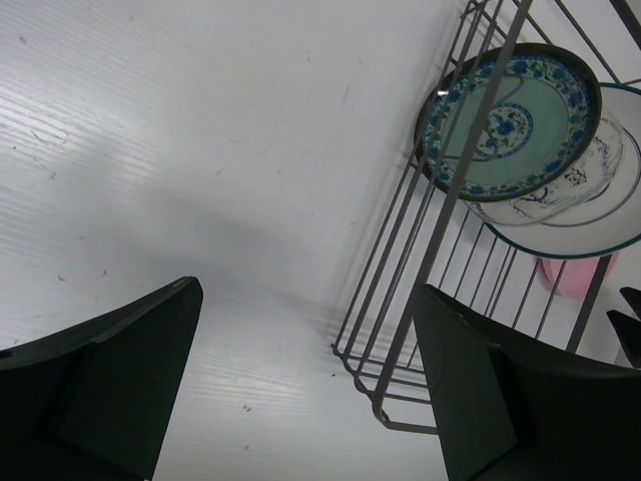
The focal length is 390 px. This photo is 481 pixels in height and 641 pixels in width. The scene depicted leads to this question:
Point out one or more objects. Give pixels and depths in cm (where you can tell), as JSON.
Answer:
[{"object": "teal-green patterned plate", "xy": [510, 122], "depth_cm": 34.5}, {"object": "clear glass plate", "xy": [598, 161]}, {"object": "white dark-rimmed plate", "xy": [601, 214], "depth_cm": 36.1}]

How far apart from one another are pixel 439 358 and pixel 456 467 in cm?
2.9

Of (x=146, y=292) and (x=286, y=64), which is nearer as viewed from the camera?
(x=146, y=292)

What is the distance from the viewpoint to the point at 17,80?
23.7 cm

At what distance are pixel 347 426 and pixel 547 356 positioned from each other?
386 mm

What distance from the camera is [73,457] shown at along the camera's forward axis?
7.7 cm

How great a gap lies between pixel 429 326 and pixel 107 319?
0.309 feet

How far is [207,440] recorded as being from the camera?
0.343 metres

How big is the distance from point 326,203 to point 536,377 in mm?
302

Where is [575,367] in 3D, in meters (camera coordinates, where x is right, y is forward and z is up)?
(0.045, 0.069, -0.022)

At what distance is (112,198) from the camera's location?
0.895 feet

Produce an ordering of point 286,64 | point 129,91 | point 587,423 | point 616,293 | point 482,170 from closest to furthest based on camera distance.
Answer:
point 587,423 → point 129,91 → point 286,64 → point 482,170 → point 616,293

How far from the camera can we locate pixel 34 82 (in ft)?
0.788

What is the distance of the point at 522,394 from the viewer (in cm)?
6.9

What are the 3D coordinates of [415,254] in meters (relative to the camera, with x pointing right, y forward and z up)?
(0.101, 0.421, -0.011)

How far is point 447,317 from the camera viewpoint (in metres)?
0.110

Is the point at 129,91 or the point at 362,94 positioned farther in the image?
the point at 362,94

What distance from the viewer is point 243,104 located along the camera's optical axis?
0.306 meters
